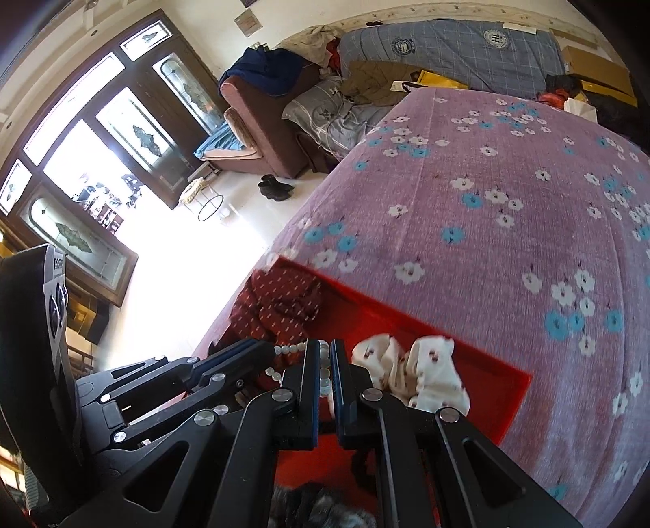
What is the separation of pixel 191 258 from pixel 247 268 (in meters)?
0.769

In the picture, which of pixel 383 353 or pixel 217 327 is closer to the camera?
pixel 383 353

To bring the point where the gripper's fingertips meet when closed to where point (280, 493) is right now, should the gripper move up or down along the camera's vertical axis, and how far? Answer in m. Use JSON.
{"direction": "down", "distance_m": 0.107}

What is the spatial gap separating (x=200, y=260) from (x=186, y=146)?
78.82 inches

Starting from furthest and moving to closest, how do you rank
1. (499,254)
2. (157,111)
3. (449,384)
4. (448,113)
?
(157,111) > (448,113) > (499,254) > (449,384)

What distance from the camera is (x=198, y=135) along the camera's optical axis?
2684mm

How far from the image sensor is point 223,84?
1095 millimetres

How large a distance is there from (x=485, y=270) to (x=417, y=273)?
64 millimetres

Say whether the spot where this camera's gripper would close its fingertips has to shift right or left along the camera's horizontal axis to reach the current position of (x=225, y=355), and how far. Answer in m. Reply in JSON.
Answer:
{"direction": "left", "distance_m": 0.059}

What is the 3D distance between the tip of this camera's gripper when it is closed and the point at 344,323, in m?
0.085

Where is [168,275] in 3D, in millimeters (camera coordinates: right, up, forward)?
(-1420, 43, 2013)

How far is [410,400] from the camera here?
0.147 m

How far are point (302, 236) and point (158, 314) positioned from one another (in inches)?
81.22

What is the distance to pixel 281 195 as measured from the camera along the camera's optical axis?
1.729m

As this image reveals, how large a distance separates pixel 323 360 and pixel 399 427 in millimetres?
62

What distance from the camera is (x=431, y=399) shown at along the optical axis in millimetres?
125

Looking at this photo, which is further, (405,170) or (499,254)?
(405,170)

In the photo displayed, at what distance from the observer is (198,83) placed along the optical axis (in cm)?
226.4

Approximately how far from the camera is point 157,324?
173.6 centimetres

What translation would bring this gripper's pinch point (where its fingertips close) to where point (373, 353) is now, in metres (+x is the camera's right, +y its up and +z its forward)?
(0.035, -0.014, 0.033)

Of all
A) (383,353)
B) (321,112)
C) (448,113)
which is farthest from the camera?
(321,112)

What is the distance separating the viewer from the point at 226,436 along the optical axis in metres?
0.063

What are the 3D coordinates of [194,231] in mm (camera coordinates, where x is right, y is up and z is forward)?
(-1236, 478, 2190)

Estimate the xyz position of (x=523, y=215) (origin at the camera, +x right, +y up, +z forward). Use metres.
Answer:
(0.208, 0.067, 0.187)

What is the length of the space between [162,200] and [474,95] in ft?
11.505

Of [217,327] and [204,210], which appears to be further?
[204,210]

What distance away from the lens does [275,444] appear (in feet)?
0.211
